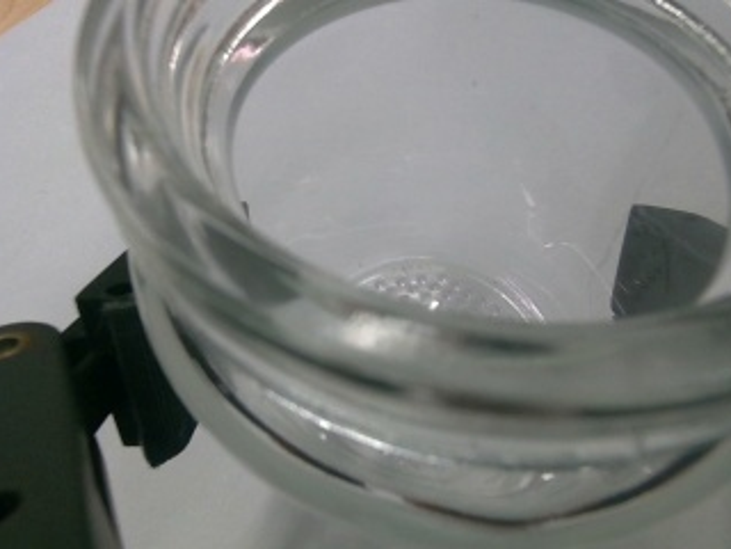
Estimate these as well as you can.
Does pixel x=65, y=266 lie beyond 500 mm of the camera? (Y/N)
N
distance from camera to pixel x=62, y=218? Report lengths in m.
Approximately 0.193 m
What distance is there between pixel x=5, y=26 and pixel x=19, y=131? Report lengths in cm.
Approximately 9.3 cm
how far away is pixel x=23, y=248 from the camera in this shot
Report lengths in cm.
Approximately 18.7 cm
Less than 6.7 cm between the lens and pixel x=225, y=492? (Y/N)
N
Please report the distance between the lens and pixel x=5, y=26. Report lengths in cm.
Approximately 26.8 cm
